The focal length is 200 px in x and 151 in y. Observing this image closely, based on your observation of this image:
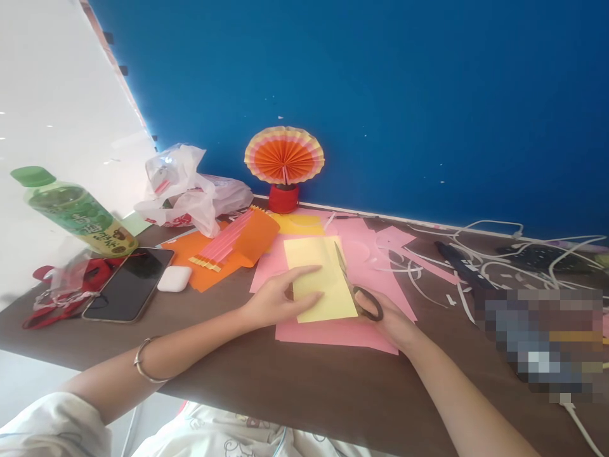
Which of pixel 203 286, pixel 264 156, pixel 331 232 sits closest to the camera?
pixel 203 286

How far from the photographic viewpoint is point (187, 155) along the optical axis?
0.271 m

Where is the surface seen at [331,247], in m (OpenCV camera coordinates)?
(0.039, 0.037, 0.314)

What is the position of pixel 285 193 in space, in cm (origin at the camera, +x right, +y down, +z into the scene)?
(-4.3, -10.4, 45.4)

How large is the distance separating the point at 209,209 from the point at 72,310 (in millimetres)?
280

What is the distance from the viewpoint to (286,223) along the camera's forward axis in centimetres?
46.6

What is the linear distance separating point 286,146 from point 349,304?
0.336m

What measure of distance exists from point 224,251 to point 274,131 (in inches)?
11.37

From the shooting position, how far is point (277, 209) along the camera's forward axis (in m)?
0.479

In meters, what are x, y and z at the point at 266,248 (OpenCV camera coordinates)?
(-0.074, 0.050, 0.383)

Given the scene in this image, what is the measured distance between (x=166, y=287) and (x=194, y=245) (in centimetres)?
11.4

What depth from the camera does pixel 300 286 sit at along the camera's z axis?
27.7cm

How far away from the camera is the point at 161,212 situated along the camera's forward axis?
32.3 cm

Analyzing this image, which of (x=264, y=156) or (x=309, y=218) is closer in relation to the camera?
(x=264, y=156)

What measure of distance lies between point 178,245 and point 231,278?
14.5 cm

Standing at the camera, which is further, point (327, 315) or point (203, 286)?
point (203, 286)

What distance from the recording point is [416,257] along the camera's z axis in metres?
0.462

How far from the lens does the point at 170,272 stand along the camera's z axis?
30.7cm

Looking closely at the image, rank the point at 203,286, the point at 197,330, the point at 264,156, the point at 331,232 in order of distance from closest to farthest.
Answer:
the point at 197,330 < the point at 203,286 < the point at 264,156 < the point at 331,232

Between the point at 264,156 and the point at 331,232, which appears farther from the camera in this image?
the point at 331,232

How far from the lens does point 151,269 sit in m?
0.410

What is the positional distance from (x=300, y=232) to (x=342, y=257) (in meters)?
0.159

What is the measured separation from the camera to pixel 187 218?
39.7 centimetres
